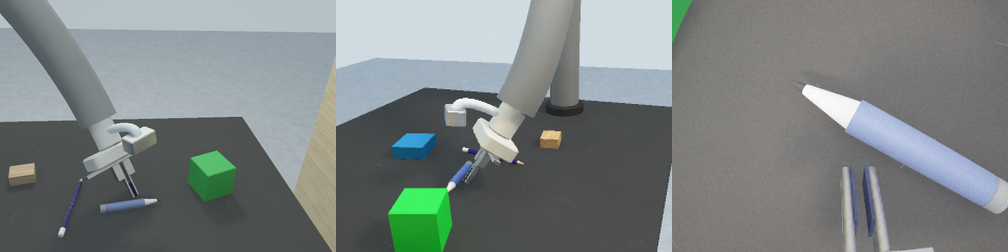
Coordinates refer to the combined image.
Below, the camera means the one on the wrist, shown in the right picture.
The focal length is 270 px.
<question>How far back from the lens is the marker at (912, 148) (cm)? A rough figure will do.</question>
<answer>9 centimetres</answer>
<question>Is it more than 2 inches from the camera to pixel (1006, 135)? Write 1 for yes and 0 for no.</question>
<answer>1</answer>
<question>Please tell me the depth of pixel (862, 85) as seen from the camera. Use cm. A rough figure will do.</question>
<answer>11 centimetres</answer>
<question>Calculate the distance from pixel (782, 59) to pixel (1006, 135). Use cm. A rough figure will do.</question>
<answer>10 centimetres</answer>
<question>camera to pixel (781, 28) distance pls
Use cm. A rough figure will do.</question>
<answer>11 centimetres</answer>
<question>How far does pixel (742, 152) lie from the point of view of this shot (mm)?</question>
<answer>107 millimetres</answer>
